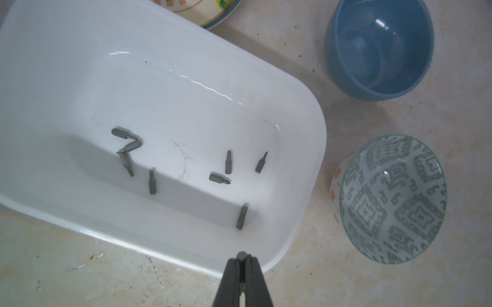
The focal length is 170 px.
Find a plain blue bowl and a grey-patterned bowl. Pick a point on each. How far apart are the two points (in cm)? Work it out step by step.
Plain blue bowl: at (380, 33), depth ≈ 21.4 cm
Grey-patterned bowl: at (392, 197), depth ≈ 21.0 cm
Gap across the image ≈ 19.0 cm
Depth gap = 21.4 - 21.0 = 0.4 cm
Distance = √(gap across the image² + depth gap²) = √(19.0² + 0.4²) = 19.0 cm
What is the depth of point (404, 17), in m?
0.20
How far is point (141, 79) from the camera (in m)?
0.18
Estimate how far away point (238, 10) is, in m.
0.20
